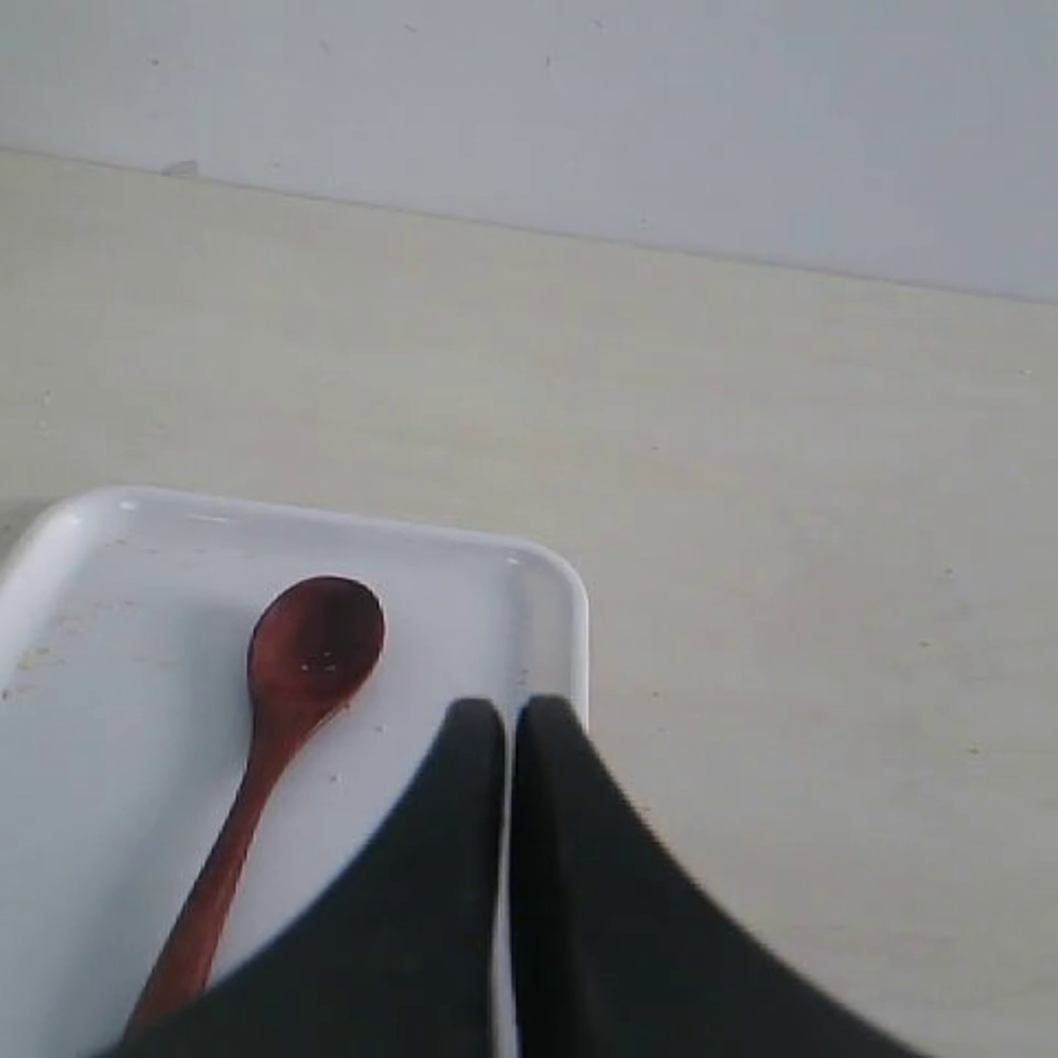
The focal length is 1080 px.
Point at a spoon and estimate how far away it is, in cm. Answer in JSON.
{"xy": [316, 644], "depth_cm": 35.3}
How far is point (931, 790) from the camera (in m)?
0.354
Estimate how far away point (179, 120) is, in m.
0.642
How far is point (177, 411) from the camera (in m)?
0.473
